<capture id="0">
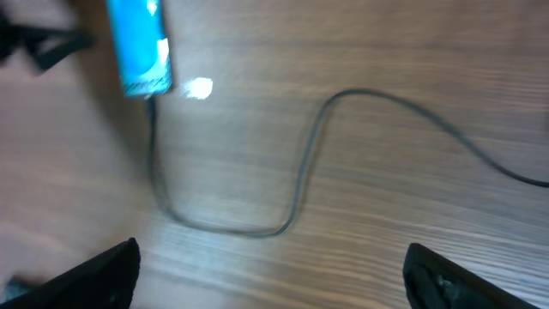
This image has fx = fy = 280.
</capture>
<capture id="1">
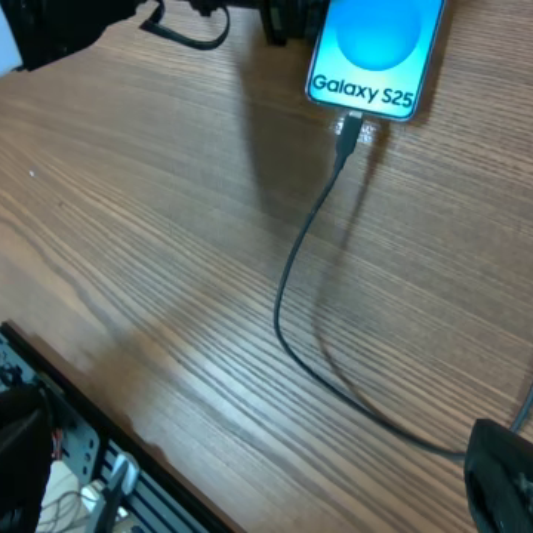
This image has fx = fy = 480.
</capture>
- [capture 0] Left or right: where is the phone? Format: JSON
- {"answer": "left"}
